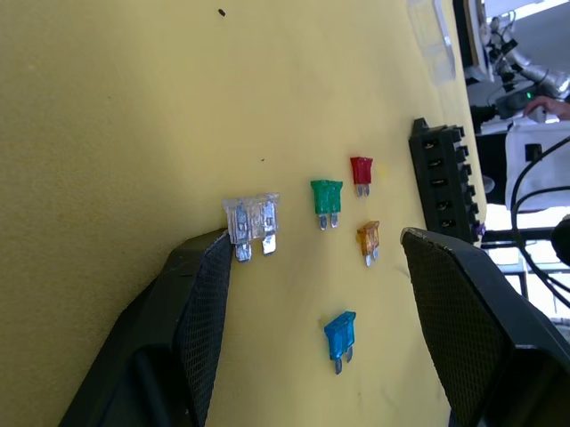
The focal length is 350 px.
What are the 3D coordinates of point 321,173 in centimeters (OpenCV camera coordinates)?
(1.5, -1.5, 14.2)

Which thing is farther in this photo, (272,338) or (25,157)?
(272,338)

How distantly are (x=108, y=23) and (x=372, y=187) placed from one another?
0.144 m

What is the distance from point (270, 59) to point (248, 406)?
0.354ft

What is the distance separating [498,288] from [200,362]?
56 millimetres

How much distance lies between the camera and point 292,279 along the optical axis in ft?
0.378

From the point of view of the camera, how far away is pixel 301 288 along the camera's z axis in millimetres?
118

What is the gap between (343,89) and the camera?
169mm

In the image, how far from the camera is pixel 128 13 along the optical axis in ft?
0.260

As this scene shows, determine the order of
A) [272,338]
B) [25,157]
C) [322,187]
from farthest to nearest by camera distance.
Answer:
[322,187]
[272,338]
[25,157]

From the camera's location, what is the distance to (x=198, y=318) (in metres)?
0.063

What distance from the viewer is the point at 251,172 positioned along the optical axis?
0.106 metres

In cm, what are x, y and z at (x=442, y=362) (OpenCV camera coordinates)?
(3.5, 3.3, 7.5)

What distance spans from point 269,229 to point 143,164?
40 mm

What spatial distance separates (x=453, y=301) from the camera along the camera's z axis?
2.72 inches

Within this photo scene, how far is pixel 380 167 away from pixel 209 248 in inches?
6.02

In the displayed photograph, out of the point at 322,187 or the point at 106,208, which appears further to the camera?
the point at 322,187

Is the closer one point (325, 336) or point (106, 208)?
point (106, 208)

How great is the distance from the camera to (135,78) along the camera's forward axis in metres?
0.079

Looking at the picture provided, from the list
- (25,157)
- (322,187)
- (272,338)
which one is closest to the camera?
(25,157)

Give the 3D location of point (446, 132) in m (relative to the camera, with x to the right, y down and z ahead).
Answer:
(0.116, -0.056, 0.248)

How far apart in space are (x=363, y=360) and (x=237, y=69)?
0.126 meters

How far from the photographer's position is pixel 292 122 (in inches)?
5.05
